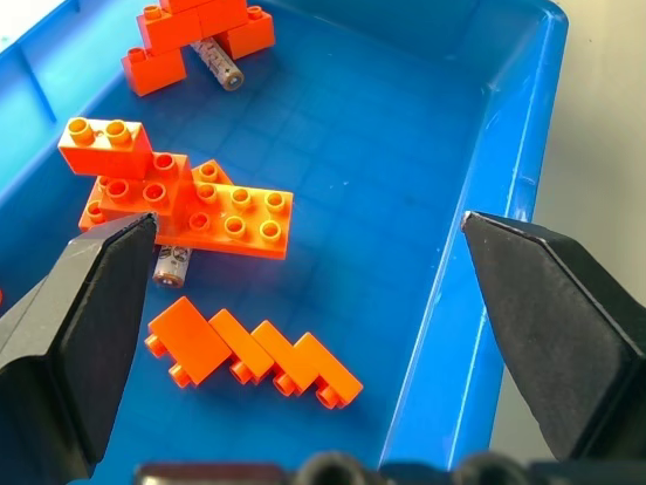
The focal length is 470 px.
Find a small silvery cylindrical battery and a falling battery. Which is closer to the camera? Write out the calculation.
Small silvery cylindrical battery: pixel (173, 259), depth ≈ 18.9 cm
Falling battery: pixel (231, 77), depth ≈ 24.4 cm
Comparison: 18.9 < 24.4
Answer: small silvery cylindrical battery
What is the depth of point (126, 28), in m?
0.242
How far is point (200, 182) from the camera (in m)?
0.211
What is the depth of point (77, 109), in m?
0.230
